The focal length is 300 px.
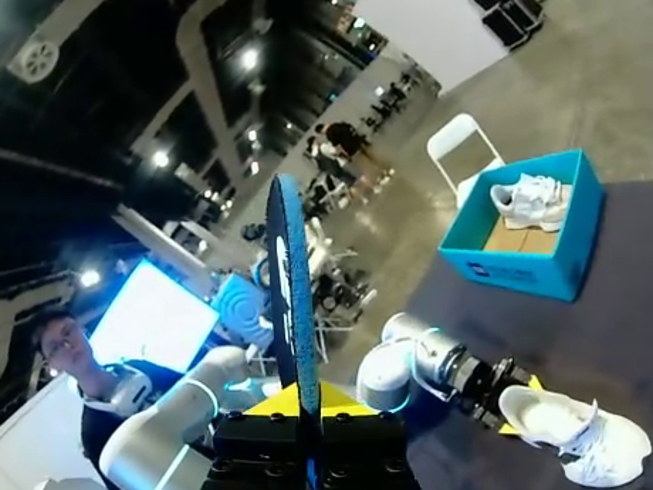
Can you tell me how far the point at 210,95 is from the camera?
5.743m

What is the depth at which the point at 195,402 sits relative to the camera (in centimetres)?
42.3

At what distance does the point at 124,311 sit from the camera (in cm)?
149.8

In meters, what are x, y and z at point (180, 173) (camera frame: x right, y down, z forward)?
(-3.383, -1.740, 6.324)

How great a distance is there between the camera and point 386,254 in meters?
3.400

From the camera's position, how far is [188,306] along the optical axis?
1.730m

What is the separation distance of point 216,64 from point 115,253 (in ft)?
15.396

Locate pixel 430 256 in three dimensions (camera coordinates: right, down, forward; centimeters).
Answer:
(93.2, 8.9, 256.3)

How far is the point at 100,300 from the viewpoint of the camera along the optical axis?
526.0cm

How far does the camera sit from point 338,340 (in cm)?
303.9

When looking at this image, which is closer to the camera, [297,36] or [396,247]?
[396,247]

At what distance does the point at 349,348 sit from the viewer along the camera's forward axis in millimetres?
2701

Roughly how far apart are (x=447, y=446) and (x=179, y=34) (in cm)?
614.6

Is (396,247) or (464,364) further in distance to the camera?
(396,247)

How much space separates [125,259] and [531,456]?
7.140 meters

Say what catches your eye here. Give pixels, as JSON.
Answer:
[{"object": "insole", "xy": [290, 279]}, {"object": "shoe", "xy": [578, 441]}]

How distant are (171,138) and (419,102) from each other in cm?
558.4
